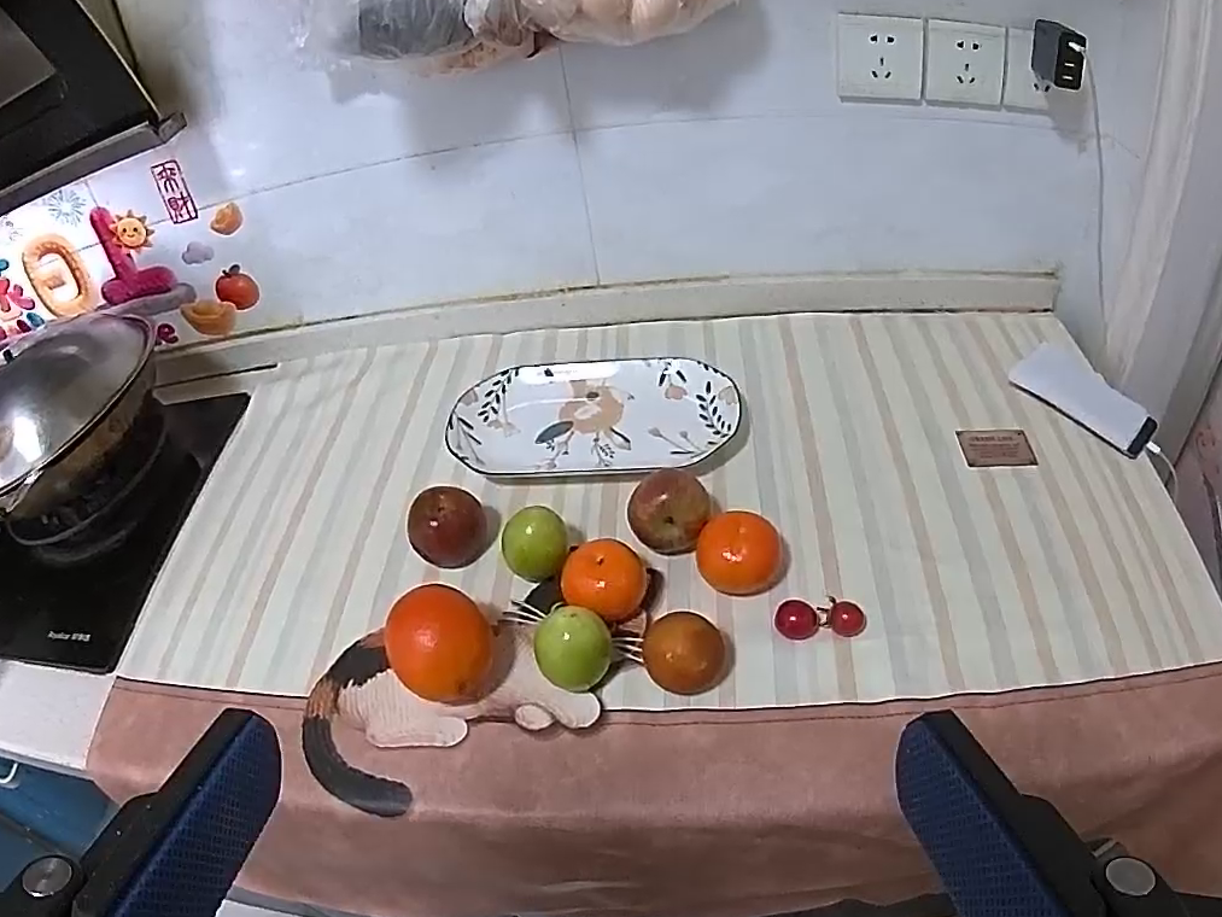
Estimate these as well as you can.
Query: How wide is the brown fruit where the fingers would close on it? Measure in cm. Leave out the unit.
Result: 6.2
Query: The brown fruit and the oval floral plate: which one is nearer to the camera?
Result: brown fruit
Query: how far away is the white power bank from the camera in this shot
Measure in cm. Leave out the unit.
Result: 63.8
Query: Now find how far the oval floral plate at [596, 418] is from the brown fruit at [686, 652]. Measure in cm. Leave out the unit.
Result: 29.8
